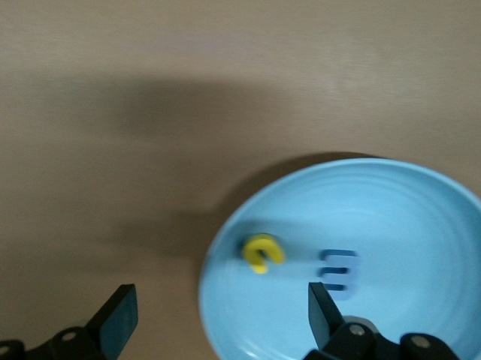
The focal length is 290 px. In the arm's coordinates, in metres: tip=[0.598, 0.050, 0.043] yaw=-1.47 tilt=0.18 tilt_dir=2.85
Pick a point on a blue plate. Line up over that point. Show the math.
Blue plate: at (401, 224)
Going straight down, the gripper lands at: (228, 256)
Gap right in the image ≈ 0.116 m
Gap up in the image ≈ 0.020 m
Image right, in the arm's axes = (cos(yaw), sin(yaw)) = (cos(-1.47), sin(-1.47)) = (0.101, -0.995)
Image up, in the arm's axes = (-sin(yaw), cos(yaw)) = (0.995, 0.101)
Move = gap right · image right + gap up · image up = 0.116 · (0.101, -0.995) + 0.020 · (0.995, 0.101) = (0.032, -0.113) m
Target = tip + move = (0.598, 0.050) + (0.032, -0.113) = (0.630, -0.063) m
Distance to move = √(0.032² + (-0.113)²) = 0.117 m
Lined up already (within 0.02 m)? 0.117 ≥ 0.02, so no
